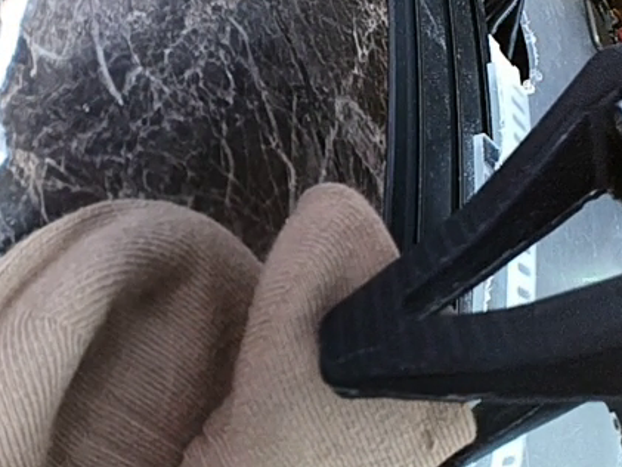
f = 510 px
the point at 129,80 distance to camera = 0.096 m
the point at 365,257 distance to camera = 0.094 m
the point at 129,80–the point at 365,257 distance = 0.059 m
